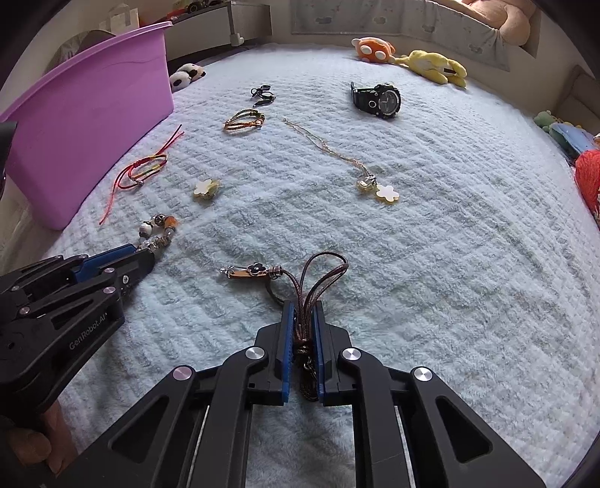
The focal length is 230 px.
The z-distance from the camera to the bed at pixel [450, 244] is 0.144 meters.
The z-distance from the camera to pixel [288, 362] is 0.075 meters.
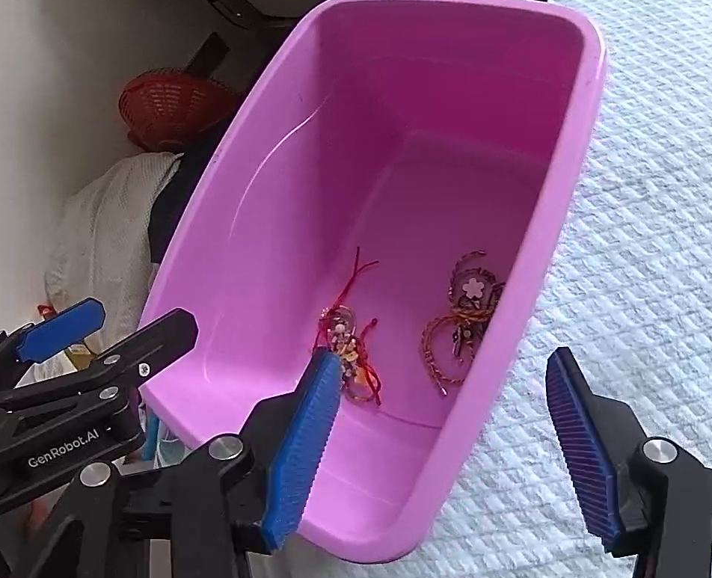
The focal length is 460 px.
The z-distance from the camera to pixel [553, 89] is 0.295 meters.
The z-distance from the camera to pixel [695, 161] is 0.327 meters.
